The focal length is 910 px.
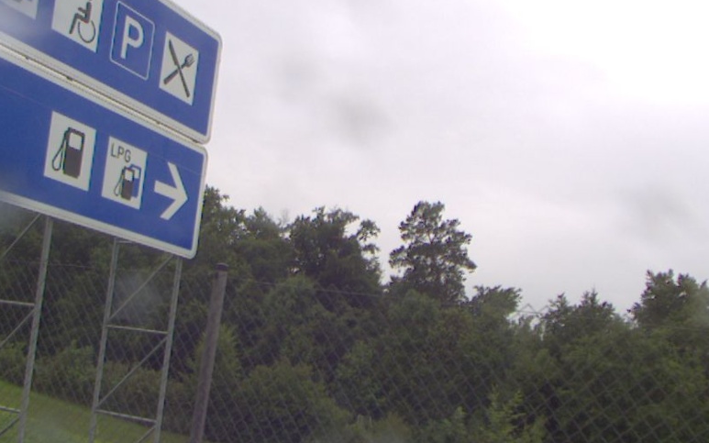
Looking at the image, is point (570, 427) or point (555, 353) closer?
point (570, 427)

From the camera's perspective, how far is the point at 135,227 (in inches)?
378

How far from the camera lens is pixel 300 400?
46.7 m

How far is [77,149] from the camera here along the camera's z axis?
28.9ft

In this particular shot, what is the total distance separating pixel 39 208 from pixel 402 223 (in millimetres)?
69210

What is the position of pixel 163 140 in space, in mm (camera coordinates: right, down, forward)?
(-2103, -843, 10012)

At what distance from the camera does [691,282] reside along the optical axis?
71013 mm

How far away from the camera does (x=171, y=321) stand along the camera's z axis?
2977 inches

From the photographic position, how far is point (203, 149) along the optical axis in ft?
34.9

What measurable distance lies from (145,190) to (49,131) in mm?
1470

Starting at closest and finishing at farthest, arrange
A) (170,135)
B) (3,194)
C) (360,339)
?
(3,194) → (170,135) → (360,339)

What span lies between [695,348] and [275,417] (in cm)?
3250

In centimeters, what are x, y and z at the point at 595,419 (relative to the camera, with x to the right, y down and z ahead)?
(1502, 1192, 5664)

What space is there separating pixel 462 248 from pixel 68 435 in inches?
1659

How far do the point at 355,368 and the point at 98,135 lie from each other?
193 feet

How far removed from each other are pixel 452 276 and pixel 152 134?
214ft

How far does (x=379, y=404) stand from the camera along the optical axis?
65619 millimetres

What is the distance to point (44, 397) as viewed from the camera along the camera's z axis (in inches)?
2184

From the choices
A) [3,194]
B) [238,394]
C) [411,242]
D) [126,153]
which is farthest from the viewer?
[411,242]

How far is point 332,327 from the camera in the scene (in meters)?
72.2

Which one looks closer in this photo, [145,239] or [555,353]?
[145,239]

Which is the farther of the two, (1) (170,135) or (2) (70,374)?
(2) (70,374)

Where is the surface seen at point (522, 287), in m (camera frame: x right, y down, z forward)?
(14.53, 5.67, 80.57)
